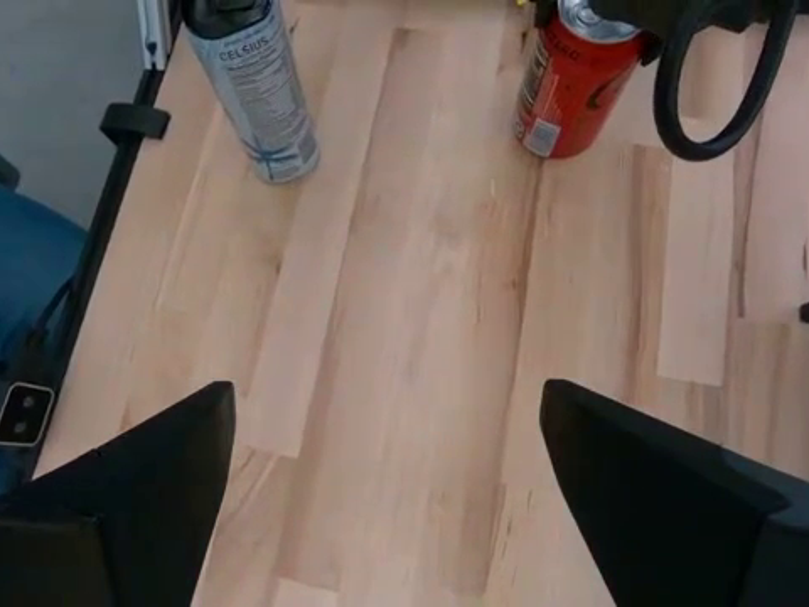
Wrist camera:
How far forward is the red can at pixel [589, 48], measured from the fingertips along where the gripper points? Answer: Close to 0.249 metres.
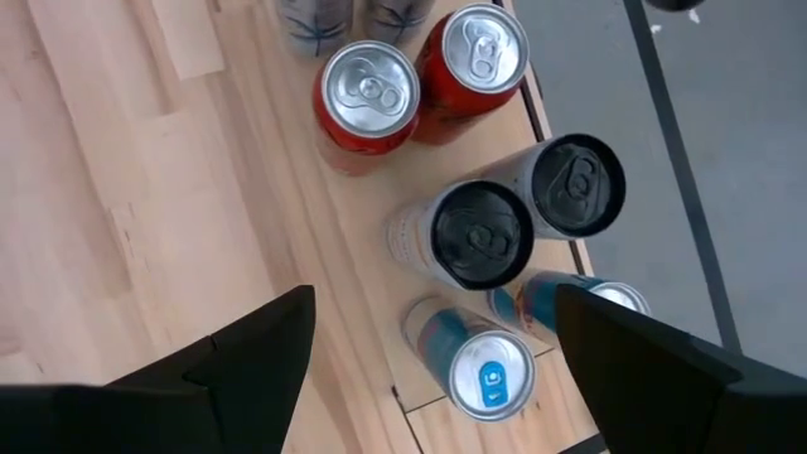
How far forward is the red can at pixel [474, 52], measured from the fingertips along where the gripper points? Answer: Close to 0.165 metres.
